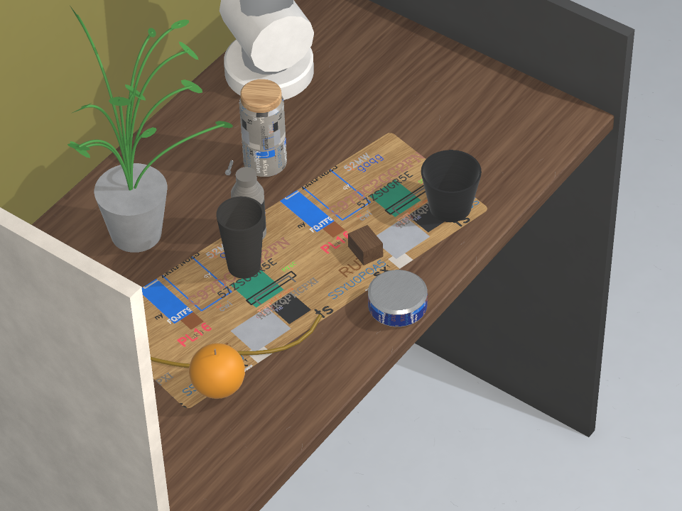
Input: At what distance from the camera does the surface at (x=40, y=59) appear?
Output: 352cm.
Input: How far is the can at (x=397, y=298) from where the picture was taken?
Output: 327cm.
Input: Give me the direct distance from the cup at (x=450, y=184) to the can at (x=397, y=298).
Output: 26cm.
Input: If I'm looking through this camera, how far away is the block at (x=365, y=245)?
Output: 335cm.
